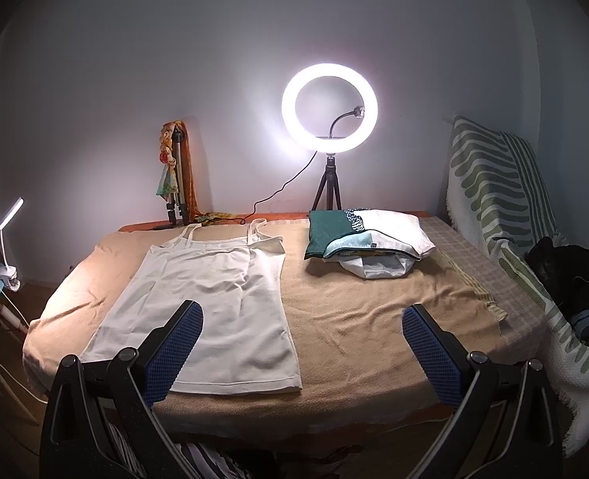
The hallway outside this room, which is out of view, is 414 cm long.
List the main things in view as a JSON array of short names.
["ring light", "black tripod", "pale strapped garment", "tan cloth", "stack of folded fabric or bags", "green and white striped cloth", "colourful cloth hanging on a stand", "small lamp at the left edge", "gripper fingers"]
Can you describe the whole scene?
A wide surface covered with a tan cloth stands against a plain grey wall, with a pale strapped garment spread out on the left and a small stack of folded fabric or bags towards the back right. A glowing ring light on a black tripod stands behind it, and a green and white striped cloth is draped over something on the right. The black and blue gripper fingers reach in from the bottom of the view.
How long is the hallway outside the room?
414 cm long
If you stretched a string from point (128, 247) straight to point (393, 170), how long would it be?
Approximately 91.8 cm
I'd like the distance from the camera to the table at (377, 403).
Approximately 25.0 cm
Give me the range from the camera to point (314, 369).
Approximately 30.1 cm
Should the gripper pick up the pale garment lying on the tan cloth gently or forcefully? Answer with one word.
Gently
